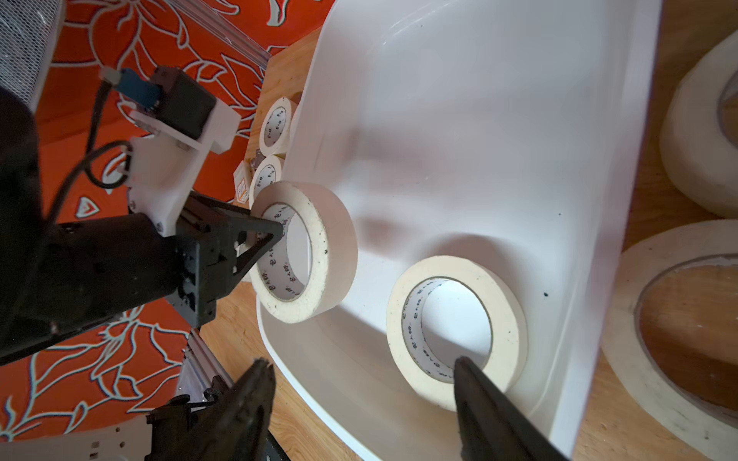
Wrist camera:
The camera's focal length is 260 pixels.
Measured from the camera, the closer of the spot at (467, 243) and the spot at (119, 307) is the spot at (119, 307).
Measured from the camera, the closer of the spot at (411, 188) and the spot at (155, 269) is the spot at (155, 269).
Measured from the camera, the closer of the spot at (177, 415) and the spot at (546, 311) is the spot at (546, 311).
The distance between the lens and the spot at (90, 19) is 511 millimeters.
The distance separating the spot at (177, 415) and the spot at (155, 269) is roughly 348 millimeters.
In the real scene, the spot at (546, 311) and the spot at (90, 19) are separated by 871 millimeters, point to point.
The direct distance between the spot at (411, 188) and the spot at (119, 307) works out to 279 millimeters.
